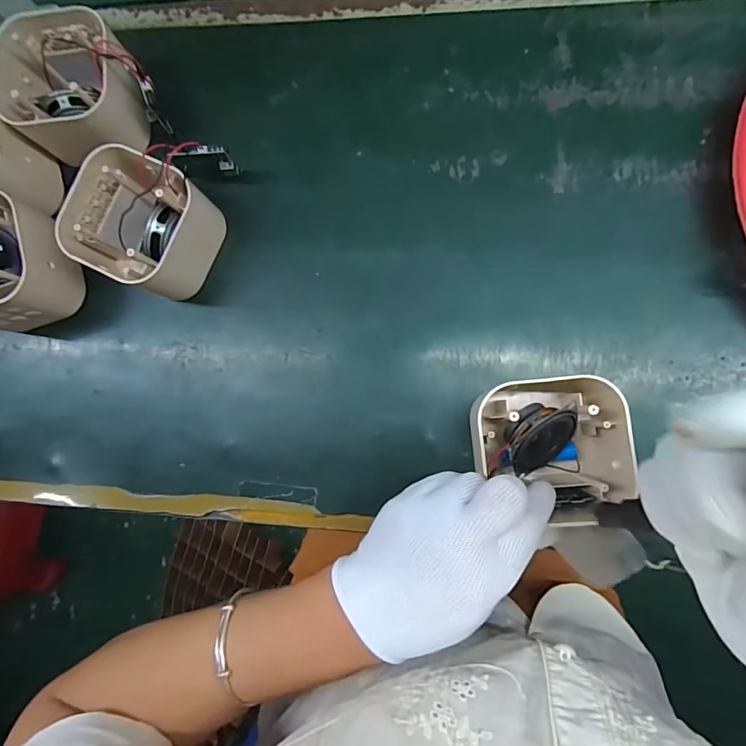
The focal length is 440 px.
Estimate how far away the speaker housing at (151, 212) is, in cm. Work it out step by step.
Edges: (69, 188), (216, 257)
True size ~ 12.4 cm
Size in pixels = sqrt((216 - 69)**2 + (257 - 188)**2) = 162 px
Distance from the camera = focal length * true size / size in pixels = 440 * 12.4 / 162 = 33.7 cm
